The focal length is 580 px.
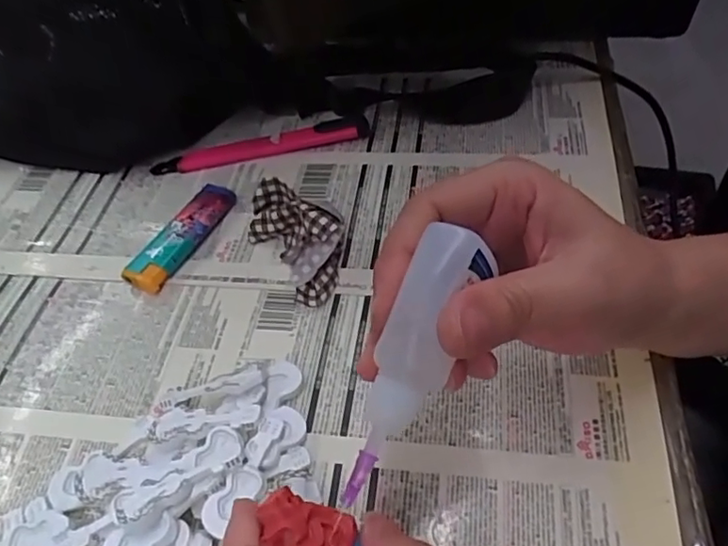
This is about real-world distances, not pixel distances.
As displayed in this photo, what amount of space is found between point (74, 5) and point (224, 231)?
0.172 meters

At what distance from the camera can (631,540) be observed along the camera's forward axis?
0.220 metres

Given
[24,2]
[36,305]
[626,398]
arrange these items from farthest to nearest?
[24,2] → [36,305] → [626,398]

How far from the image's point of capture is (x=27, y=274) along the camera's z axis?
0.336 meters

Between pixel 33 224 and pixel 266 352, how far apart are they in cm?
19.0

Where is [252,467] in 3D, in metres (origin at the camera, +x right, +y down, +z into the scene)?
(-0.044, 0.078, 0.236)

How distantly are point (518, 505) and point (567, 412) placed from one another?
46 millimetres

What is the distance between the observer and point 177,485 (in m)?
0.228

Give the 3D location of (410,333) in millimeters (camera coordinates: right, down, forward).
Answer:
(14, 18, 175)

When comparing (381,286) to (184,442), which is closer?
(381,286)

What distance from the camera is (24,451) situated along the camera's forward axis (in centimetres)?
26.8

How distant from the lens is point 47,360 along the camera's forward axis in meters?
0.296

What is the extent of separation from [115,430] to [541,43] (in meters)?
0.366

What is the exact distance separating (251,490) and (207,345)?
85 millimetres

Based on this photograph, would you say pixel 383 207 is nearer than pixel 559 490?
No

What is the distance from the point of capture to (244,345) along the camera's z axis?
0.288 meters

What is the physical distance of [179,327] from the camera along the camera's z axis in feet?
0.986

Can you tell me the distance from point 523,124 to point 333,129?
0.404 ft

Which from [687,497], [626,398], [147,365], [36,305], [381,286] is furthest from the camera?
[36,305]

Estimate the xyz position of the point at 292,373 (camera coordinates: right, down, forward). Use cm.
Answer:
(-3.3, 4.6, 27.0)

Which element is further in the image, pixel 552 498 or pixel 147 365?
pixel 147 365

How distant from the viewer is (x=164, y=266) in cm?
31.6

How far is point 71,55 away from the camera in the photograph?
382mm
